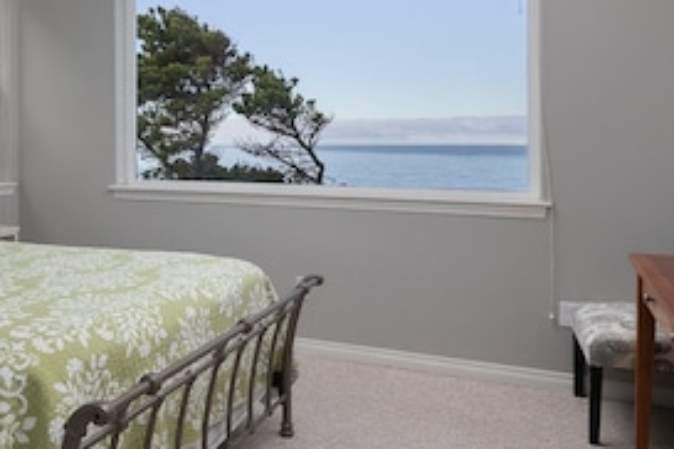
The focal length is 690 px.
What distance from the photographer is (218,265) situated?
256 cm

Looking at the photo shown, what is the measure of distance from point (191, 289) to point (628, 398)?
87.6 inches

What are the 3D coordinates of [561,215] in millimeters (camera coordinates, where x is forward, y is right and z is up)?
(3470, 992, 63)

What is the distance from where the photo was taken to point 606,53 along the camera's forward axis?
3.34m

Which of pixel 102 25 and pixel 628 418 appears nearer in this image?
pixel 628 418

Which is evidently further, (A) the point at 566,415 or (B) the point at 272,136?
(B) the point at 272,136

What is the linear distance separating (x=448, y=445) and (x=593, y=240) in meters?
1.22

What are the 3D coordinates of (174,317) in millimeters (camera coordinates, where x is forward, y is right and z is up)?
(2001, -485, -266)

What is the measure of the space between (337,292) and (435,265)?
53cm

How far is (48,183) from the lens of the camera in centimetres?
416

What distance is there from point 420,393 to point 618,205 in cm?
122

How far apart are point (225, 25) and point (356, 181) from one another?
121 cm

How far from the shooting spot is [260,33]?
391cm

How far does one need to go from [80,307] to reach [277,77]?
240cm

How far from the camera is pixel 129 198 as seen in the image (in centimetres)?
404

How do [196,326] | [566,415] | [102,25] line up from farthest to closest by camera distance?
[102,25]
[566,415]
[196,326]

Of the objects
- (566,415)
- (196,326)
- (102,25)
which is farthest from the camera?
(102,25)

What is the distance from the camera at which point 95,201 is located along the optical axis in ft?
13.4

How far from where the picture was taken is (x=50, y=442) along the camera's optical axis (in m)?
1.38

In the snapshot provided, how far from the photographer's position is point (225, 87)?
4021mm

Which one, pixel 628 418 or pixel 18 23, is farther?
pixel 18 23

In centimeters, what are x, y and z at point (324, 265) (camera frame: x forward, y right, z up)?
(381, -10, -20)

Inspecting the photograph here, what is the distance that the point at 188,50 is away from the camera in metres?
4.03
